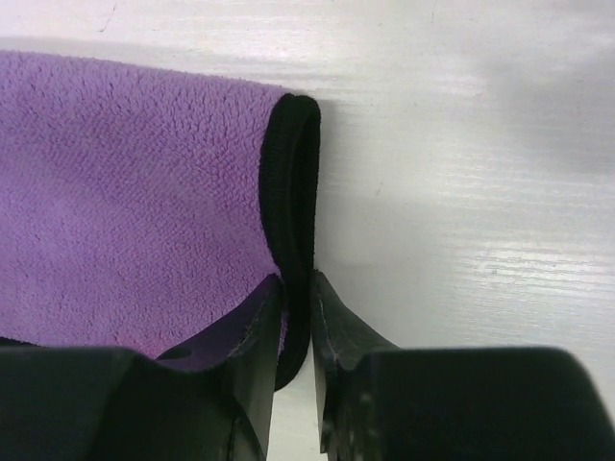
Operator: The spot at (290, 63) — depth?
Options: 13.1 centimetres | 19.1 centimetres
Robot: 13.1 centimetres
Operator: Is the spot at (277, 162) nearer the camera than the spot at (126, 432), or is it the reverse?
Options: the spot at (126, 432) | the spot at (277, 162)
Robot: the spot at (126, 432)
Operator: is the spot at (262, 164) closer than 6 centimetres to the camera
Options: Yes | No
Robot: No
